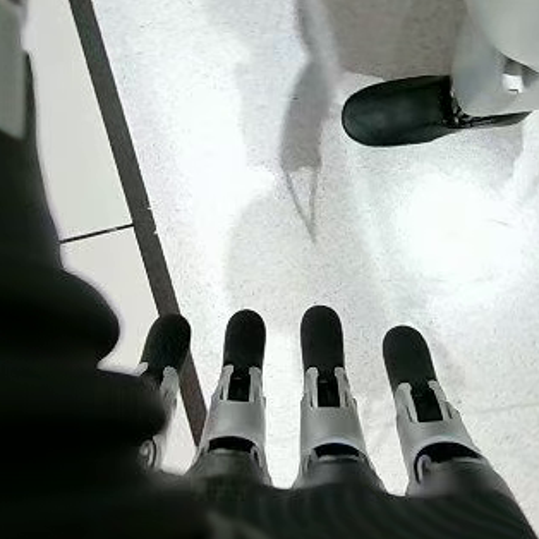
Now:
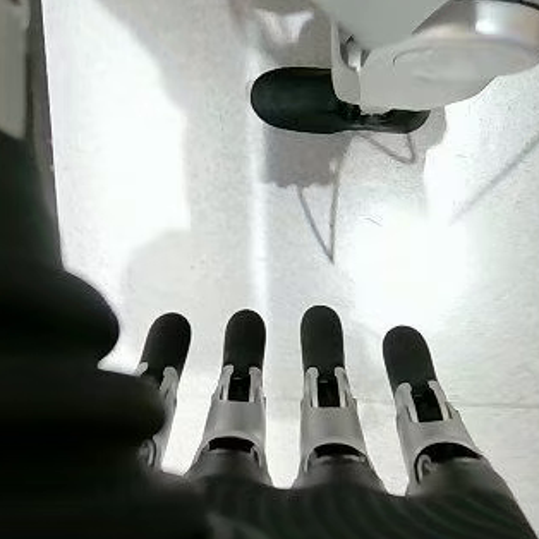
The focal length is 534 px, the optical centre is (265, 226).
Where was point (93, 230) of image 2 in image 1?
[212, 283]
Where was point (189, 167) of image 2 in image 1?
[294, 203]
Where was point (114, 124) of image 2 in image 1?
[210, 175]
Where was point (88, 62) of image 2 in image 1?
[172, 120]
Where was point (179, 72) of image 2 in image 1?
[264, 111]
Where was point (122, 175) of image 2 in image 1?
[229, 224]
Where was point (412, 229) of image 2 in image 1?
out of view
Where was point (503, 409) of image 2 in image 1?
out of view
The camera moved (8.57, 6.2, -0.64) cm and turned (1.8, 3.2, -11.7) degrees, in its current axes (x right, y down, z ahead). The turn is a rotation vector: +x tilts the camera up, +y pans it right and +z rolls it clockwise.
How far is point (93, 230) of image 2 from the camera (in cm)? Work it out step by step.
In image 1: (212, 283)
Lens distortion: small
Without the rotation = (212, 283) rotated by (-1.8, -3.2, 11.7) degrees = (169, 285)
Parallax in x = 169 - 93 = 76 px
Pixels from centre = 169 - 265 = -96 px
Depth = (focal length * move right - pixels from centre * move ahead) / parallax = (534 * 8.57 - (-96) * (-0.64)) / 76 = (4576.38 - 61.44) / 76 = 4514.94 / 76 = 59.4 cm
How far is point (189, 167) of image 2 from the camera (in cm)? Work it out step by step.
In image 1: (294, 203)
Lens distortion: small
Without the rotation = (294, 203) rotated by (-1.8, -3.2, 11.7) degrees = (267, 223)
Parallax in x = 267 - 189 = 78 px
Pixels from centre = 267 - 265 = 2 px
Depth = (focal length * move right - pixels from centre * move ahead) / parallax = (534 * 8.57 - 2 * (-0.64)) / 78 = (4576.38 - (-1.28)) / 78 = 4577.66 / 78 = 58.7 cm
